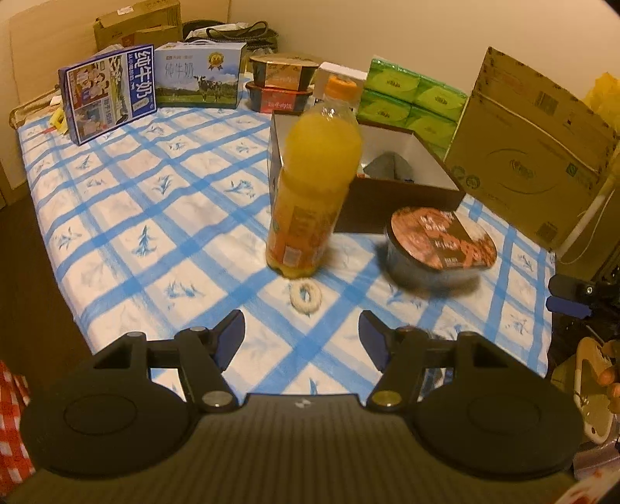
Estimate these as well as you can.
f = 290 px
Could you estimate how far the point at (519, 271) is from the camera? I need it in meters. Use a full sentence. From the viewpoint of this photo, the point at (519, 271) is 0.522 meters away.
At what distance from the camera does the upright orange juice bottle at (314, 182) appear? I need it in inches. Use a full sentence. Seen from the camera, the upright orange juice bottle at (314, 182) lies at a depth of 12.2 inches.
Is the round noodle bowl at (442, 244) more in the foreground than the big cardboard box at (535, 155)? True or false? True.
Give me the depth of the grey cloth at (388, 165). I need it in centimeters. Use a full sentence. Relative to the camera, the grey cloth at (388, 165) sits at a depth of 62.2 centimeters.
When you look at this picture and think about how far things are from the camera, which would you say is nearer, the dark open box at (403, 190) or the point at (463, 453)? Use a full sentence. Looking at the dark open box at (403, 190) and the point at (463, 453), what sits nearer the lens is the point at (463, 453).
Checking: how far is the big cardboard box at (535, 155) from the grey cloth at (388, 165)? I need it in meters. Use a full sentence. Going straight from the big cardboard box at (535, 155) to the grey cloth at (388, 165) covers 0.389 meters.
